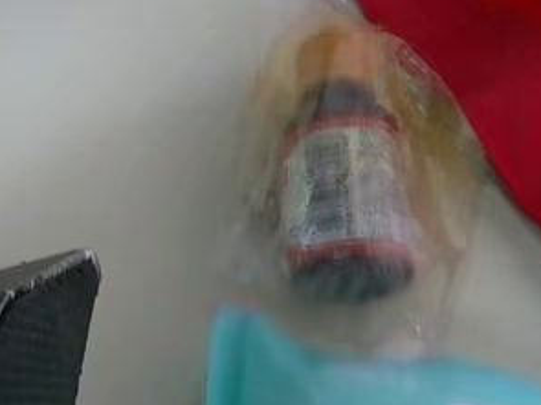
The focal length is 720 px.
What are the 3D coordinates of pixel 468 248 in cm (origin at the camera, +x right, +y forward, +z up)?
(4.5, 16.3, -1.1)

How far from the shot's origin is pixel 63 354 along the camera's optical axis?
0.284 ft

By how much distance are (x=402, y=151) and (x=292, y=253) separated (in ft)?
0.11

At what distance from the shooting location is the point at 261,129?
0.17 metres

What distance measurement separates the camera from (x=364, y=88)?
16.3cm

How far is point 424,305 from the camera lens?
156 millimetres

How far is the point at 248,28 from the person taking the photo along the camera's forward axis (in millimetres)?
181

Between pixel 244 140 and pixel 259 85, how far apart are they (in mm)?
16

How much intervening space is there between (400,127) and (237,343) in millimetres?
63

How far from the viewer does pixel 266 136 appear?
0.17m

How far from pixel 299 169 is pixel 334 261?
23 millimetres

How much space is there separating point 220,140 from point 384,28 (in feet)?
0.17

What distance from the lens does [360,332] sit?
0.498 feet

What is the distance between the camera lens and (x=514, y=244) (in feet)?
0.54

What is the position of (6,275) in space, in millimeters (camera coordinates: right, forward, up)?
(-31, 82, -9)

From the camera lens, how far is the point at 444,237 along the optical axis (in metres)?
0.16

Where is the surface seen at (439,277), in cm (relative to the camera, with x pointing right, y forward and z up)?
(3.8, 15.9, -1.7)
